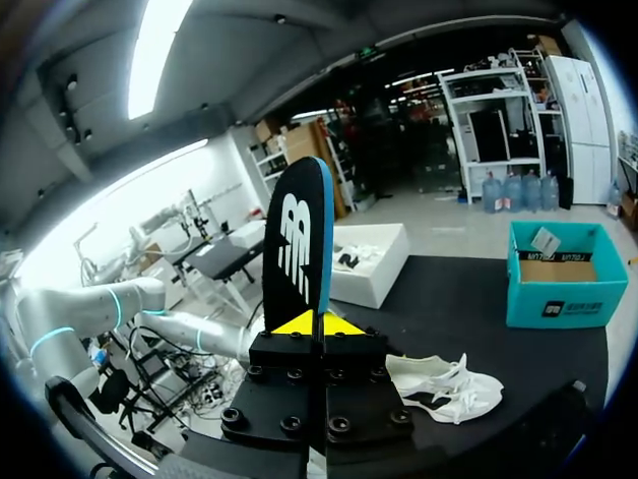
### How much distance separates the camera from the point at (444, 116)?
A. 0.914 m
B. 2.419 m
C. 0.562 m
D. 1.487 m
B.

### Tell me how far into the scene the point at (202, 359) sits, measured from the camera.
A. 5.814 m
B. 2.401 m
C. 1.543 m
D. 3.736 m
C.

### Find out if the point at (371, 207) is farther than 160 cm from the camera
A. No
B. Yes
B.

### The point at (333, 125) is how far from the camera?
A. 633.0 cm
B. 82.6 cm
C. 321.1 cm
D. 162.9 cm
C.

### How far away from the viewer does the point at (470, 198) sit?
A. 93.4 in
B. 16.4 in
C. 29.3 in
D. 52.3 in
A.

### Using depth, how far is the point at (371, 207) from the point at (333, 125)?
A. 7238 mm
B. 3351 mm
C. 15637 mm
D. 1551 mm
D.

